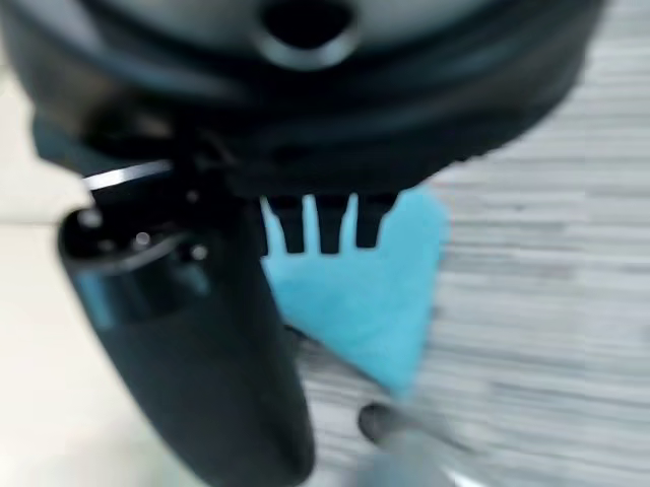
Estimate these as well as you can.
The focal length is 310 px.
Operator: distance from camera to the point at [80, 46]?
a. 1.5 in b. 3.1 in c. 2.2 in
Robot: a. 1.5 in
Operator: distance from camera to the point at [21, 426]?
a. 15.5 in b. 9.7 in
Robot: b. 9.7 in
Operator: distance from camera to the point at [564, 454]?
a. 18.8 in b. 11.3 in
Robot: a. 18.8 in
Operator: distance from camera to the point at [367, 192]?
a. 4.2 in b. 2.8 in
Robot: b. 2.8 in
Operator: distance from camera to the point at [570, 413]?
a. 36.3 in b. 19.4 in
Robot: b. 19.4 in
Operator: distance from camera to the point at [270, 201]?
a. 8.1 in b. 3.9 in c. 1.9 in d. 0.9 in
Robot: b. 3.9 in
